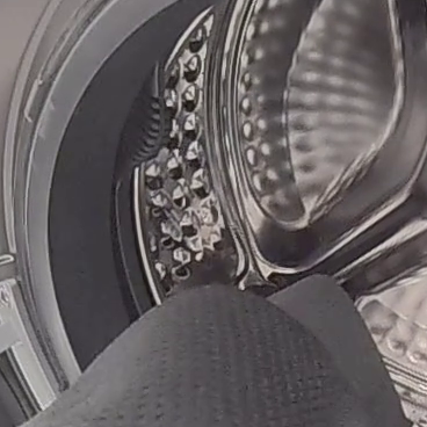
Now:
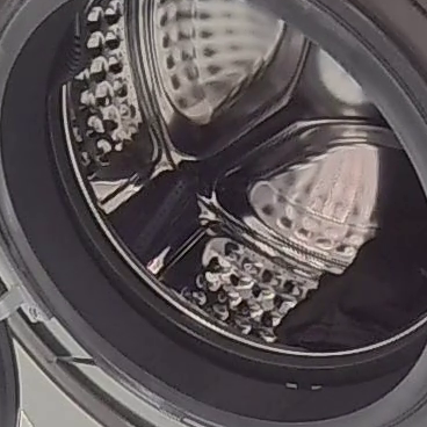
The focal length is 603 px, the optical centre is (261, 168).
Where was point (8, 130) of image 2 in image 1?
[60, 223]
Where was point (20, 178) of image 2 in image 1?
[76, 290]
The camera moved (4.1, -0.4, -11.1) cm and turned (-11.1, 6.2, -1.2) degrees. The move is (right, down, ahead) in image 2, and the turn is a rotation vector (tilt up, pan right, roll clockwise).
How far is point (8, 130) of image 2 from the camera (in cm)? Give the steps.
Same point in image 1: (60, 223)
Lens distortion: too large to triangulate
Depth by eye ≈ 37.3 cm
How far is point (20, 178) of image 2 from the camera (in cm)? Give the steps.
Same point in image 1: (76, 290)
Lens distortion: too large to triangulate
Depth by eye ≈ 39.8 cm
